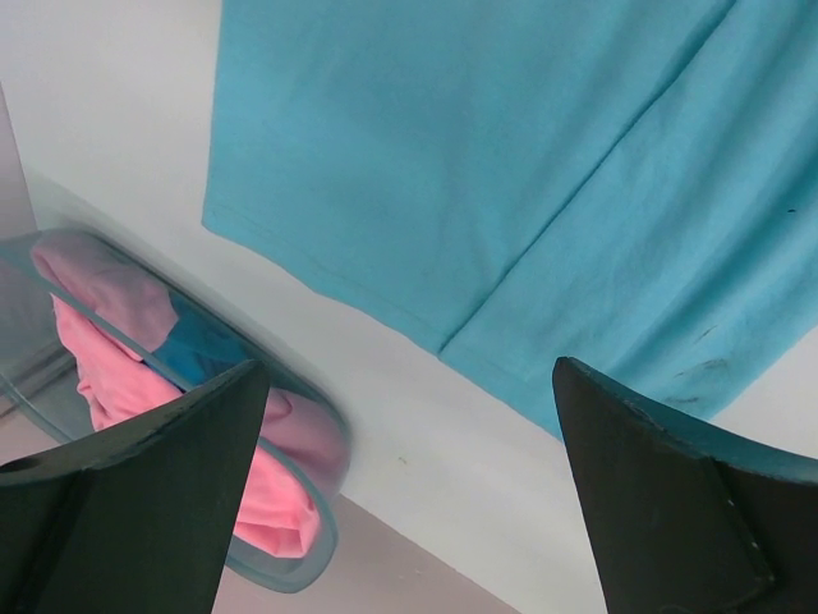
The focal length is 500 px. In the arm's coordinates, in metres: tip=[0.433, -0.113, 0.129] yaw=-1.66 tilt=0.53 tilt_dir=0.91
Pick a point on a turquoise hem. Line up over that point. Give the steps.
Turquoise hem: pixel (447, 230)
Spot straight below the gripper: (516, 225)
Error right in the picture ≈ -0.034 m
Error up in the picture ≈ -0.010 m
Picture right, in the arm's axes = (cos(yaw), sin(yaw)) = (cos(-1.66), sin(-1.66)) = (-0.089, -0.996)
Picture up, in the arm's axes = (-sin(yaw), cos(yaw)) = (0.996, -0.089)
Move = error right × picture right + error up × picture up = -0.034 × (-0.089, -0.996) + (-0.010) × (0.996, -0.089) = (-0.007, 0.035) m
Goal = tip + move = (0.433, -0.113) + (-0.007, 0.035) = (0.426, -0.078) m
Length of the move = √((-0.007)² + 0.035²) = 0.036 m
Lined up already (within 0.02 m)? 0.036 ≥ 0.02, so no
